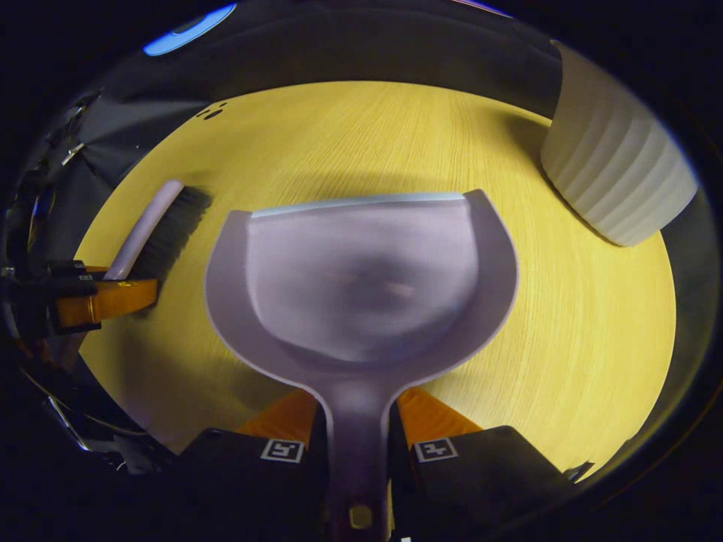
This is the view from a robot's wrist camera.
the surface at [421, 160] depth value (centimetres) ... 22.8
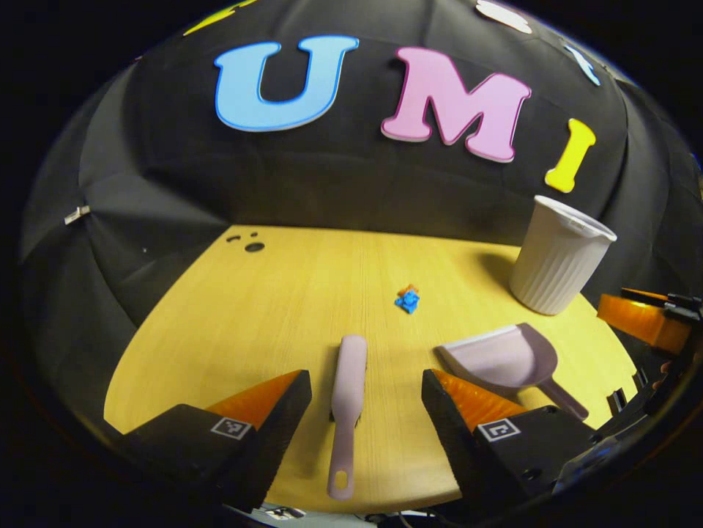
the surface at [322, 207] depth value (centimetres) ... 62.2
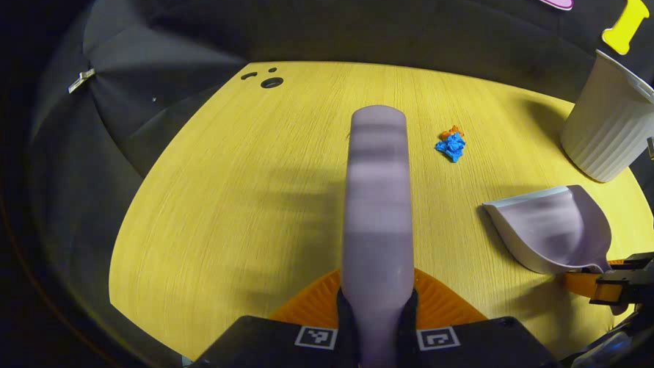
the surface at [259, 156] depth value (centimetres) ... 35.1
